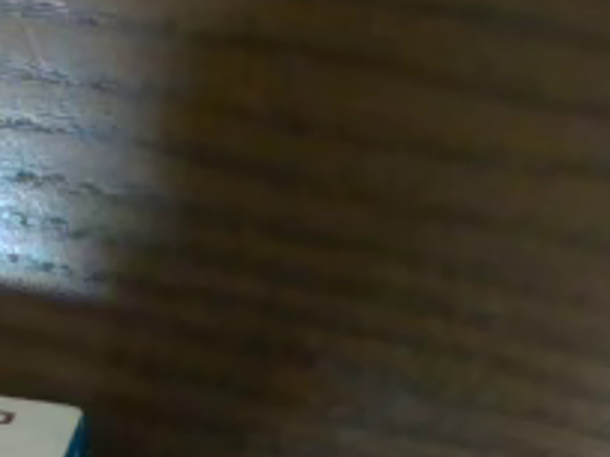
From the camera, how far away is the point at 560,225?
9.2 cm

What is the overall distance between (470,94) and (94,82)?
3.3cm

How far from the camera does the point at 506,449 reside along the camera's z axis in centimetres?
9.7

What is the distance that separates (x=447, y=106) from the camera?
0.290 ft

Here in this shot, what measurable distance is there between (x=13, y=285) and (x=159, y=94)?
0.023m

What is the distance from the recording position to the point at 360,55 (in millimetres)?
87

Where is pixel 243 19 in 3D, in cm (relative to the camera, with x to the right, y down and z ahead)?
(-0.6, -1.8, 8.6)

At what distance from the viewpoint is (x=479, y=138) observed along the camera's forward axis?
8.9 centimetres

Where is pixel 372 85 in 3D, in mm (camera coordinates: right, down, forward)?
(5, -12, 88)

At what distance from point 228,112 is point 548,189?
1.13 inches

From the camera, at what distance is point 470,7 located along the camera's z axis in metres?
0.087

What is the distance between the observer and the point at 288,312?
0.092 m

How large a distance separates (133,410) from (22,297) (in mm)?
16

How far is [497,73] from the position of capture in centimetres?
8.8

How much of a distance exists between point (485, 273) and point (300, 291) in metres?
0.017

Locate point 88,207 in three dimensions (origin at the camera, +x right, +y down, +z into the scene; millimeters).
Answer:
(-20, -2, 89)

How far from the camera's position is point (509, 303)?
9.3 centimetres
